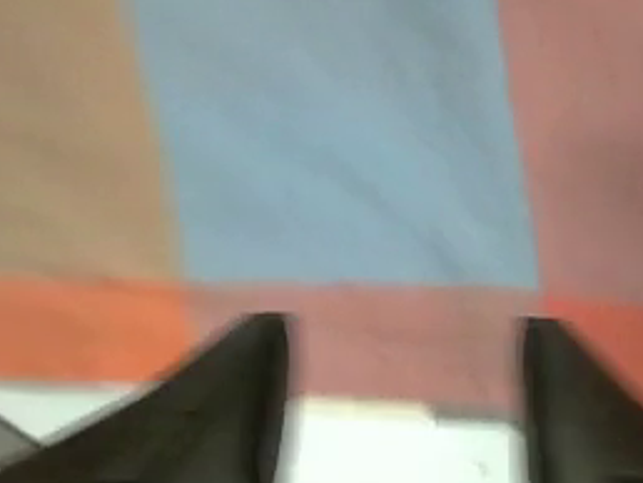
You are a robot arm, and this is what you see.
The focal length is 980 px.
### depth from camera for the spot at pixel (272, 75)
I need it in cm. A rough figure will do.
26 cm

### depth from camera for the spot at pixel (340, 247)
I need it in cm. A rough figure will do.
27 cm

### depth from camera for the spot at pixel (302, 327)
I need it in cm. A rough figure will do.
28 cm

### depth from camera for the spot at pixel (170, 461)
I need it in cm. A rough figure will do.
10 cm

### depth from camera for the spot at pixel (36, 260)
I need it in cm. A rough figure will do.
31 cm

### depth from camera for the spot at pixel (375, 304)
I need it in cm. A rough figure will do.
27 cm

